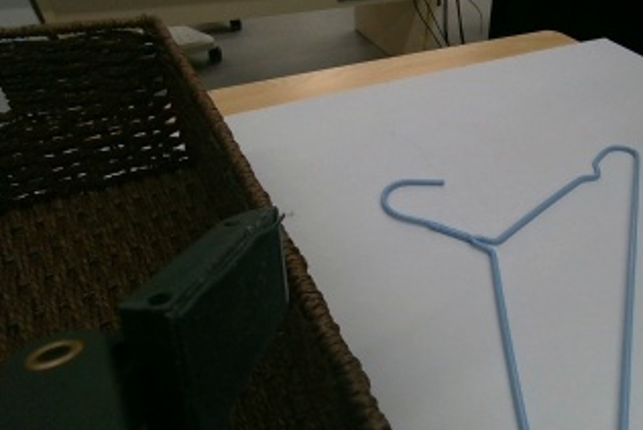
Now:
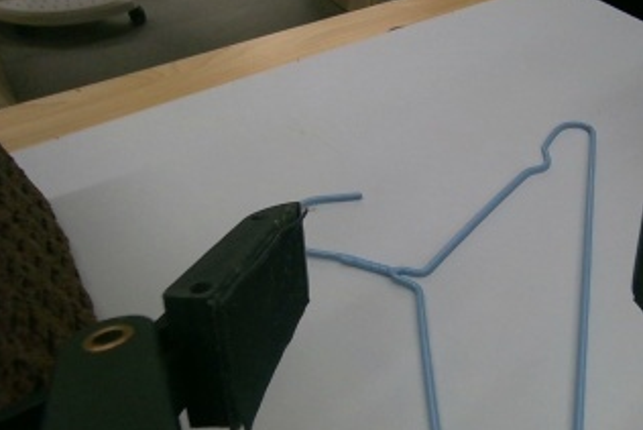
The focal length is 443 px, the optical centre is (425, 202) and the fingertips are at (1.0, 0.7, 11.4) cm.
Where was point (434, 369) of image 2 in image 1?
[507, 311]
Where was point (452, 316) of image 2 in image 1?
[521, 276]
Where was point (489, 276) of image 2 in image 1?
[551, 250]
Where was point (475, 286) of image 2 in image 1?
[539, 256]
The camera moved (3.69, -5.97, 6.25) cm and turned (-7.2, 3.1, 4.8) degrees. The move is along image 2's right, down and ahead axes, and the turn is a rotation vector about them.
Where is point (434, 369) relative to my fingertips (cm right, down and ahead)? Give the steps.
Same point in image 1: (507, 311)
Lens distortion: small
Corrected for the turn = (507, 311) rotated by (7.2, -3.1, -4.8) degrees = (487, 247)
Disparity in y = 247 - 369 = -122 px
Pixels from centre = 247 - 202 = 45 px
Depth = (focal length × move down - pixels from centre × move ahead) / disparity = (443 × (-5.97) - 45 × 6.25) / (-122) = (-2644.71 - 281.25) / (-122) = -2925.96 / (-122) = 24.0 cm
Right of the camera = (x - centre x) × depth / focal length = (434 - 425) × 24.0 / 443 = 0.5 cm
Down from the camera = (y - centre y) × depth / focal length = (369 - 202) × 24.0 / 443 = 9.0 cm
From the fingertips = (right, down, depth) - fingertips = (0.5, 9.0, 24.0) - (1.0, 0.7, 11.4) = (-0.5, 8.3, 12.6) cm
Between the fingers? no
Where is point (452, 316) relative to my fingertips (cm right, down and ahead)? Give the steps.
Same point in image 1: (521, 276)
Lens distortion: small
Corrected for the turn = (521, 276) rotated by (7.2, -3.1, -4.8) degrees = (499, 212)
Disparity in y = 212 - 316 = -104 px
Pixels from centre = 212 - 202 = 10 px
Depth = (focal length × move down - pixels from centre × move ahead) / disparity = (443 × (-5.97) - 10 × 6.25) / (-104) = (-2644.71 - 62.5) / (-104) = -2707.21 / (-104) = 26.0 cm
Right of the camera = (x - centre x) × depth / focal length = (452 - 425) × 26.0 / 443 = 1.6 cm
Down from the camera = (y - centre y) × depth / focal length = (316 - 202) × 26.0 / 443 = 6.7 cm
From the fingertips = (right, down, depth) - fingertips = (1.6, 6.7, 26.0) - (1.0, 0.7, 11.4) = (0.6, 6.0, 14.6) cm
Between the fingers? no
